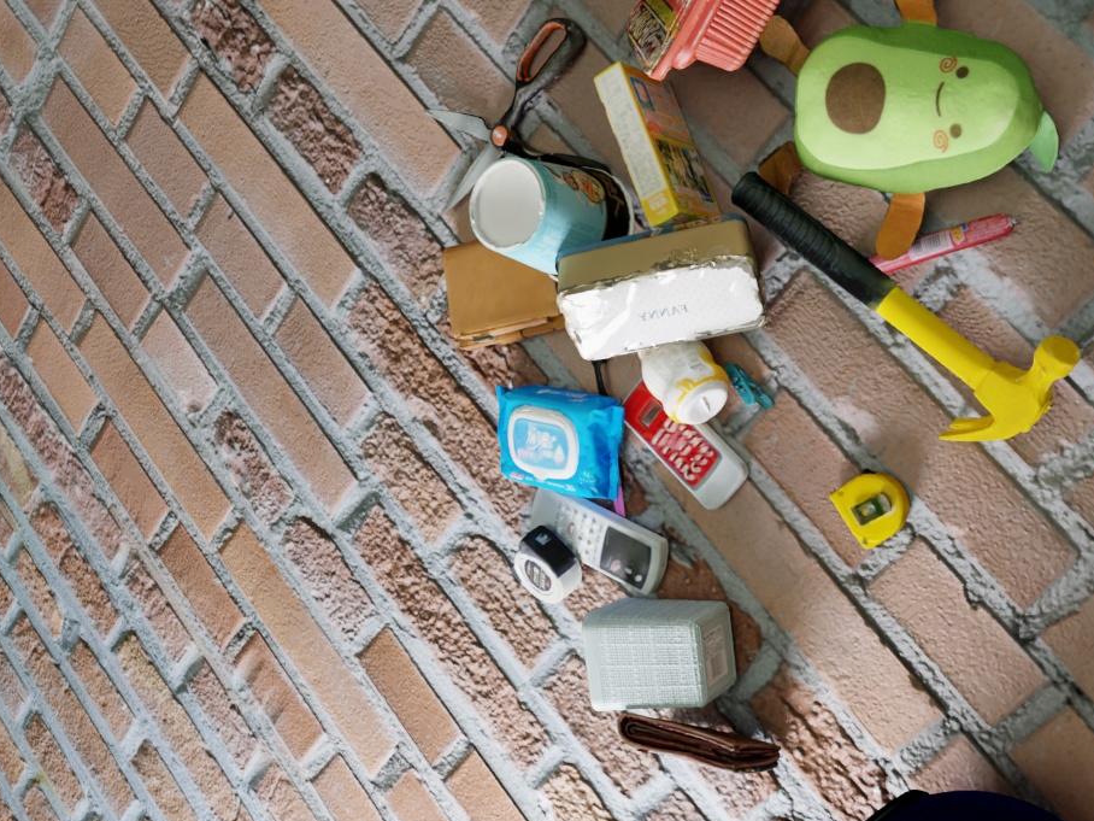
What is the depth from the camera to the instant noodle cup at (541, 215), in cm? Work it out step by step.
Edges: (468, 217), (633, 217)
Physical size across the view ≈ 14.3 cm
Size in pixels = 633 - 468 = 165 px
Focal length ≈ 1110 px
Distance = focal length × physical size / size in pixels = 1110 × 14.3 / 165 = 96.2 cm
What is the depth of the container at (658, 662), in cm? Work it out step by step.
Edges: (583, 656), (734, 656)
Physical size across the view ≈ 13.6 cm
Size in pixels = 734 - 583 = 151 px
Distance = focal length × physical size / size in pixels = 1110 × 13.6 / 151 = 100.0 cm
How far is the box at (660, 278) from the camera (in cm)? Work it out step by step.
Edges: (559, 309), (756, 269)
Physical size across the view ≈ 16.9 cm
Size in pixels = √((756 - 559)² + (309 - 269)²) = 201 px
Distance = focal length × physical size / size in pixels = 1110 × 16.9 / 201 = 93.3 cm
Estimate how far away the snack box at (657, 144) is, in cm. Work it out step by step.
Edges: (621, 62), (684, 223)
Physical size across the view ≈ 14.8 cm
Size in pixels = √((684 - 621)² + (223 - 62)²) = 173 px
Distance = focal length × physical size / size in pixels = 1110 × 14.8 / 173 = 95.0 cm
